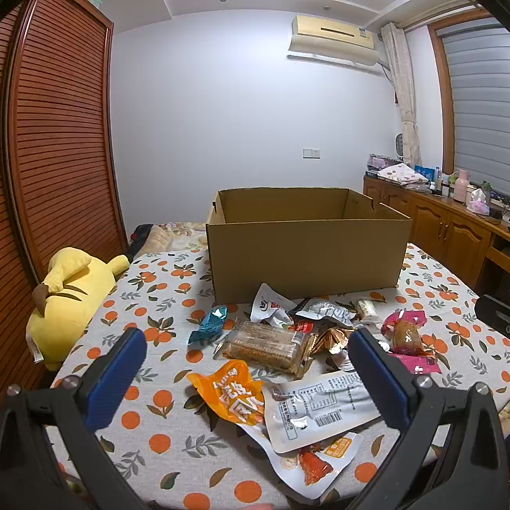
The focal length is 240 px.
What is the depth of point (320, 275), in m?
0.335
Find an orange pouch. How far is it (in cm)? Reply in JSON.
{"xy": [235, 392], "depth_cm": 19.1}
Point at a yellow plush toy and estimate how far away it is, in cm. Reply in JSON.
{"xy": [66, 290], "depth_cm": 47.2}
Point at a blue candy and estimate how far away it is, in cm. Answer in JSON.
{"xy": [209, 322], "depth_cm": 28.6}
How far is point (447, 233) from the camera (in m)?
1.164
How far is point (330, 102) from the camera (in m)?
1.830
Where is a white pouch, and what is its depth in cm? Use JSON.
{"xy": [325, 408], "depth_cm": 16.7}
